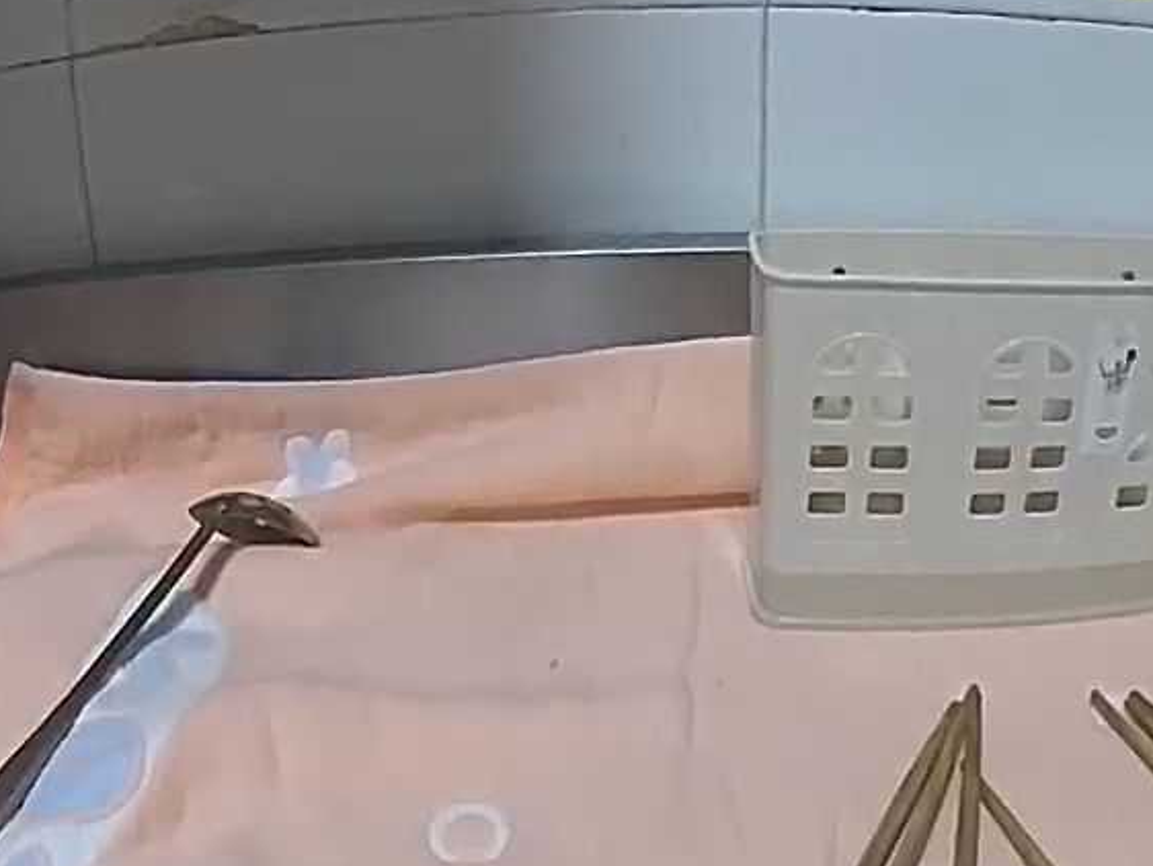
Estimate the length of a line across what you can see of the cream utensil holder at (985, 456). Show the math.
Physical size ≈ 15.4 cm
Edges: (991, 620), (994, 238)
Size in the image = √((994 − 991)² + (620 − 238)²) = 382 px
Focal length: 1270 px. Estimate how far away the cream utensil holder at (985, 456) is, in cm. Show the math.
Distance = focal length × physical size / size in the image = 1270 × 15.4 / 382 = 51.2 cm
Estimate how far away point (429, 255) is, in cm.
55.4
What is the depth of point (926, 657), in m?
0.481
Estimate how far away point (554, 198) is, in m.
0.568
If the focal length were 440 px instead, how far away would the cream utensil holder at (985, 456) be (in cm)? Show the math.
Distance = focal length × physical size / size in the image = 440 × 15.4 / 382 = 17.7 cm
